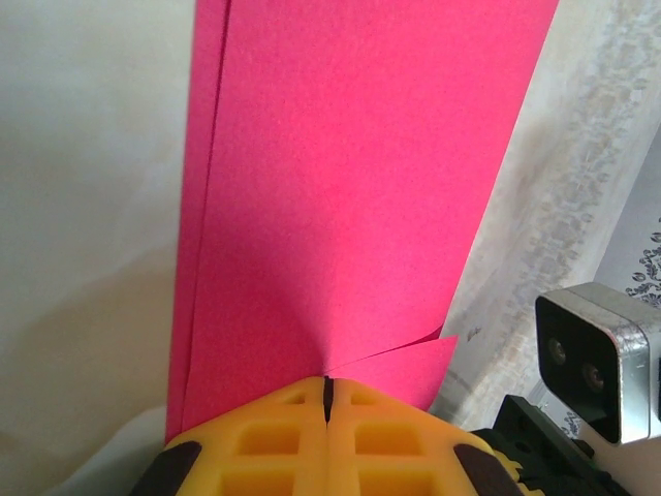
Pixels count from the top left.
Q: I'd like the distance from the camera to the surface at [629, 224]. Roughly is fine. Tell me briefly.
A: About 532 mm.
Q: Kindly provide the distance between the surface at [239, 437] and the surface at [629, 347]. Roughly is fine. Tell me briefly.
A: Estimated: 115 mm.
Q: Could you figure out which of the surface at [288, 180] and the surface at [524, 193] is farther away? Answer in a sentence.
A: My answer is the surface at [524, 193].
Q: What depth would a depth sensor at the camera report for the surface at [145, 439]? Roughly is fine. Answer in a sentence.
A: It's about 62 mm away.
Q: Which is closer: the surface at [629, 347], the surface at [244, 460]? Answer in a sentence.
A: The surface at [244, 460] is in front.
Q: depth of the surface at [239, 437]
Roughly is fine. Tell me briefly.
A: About 69 mm from the camera.
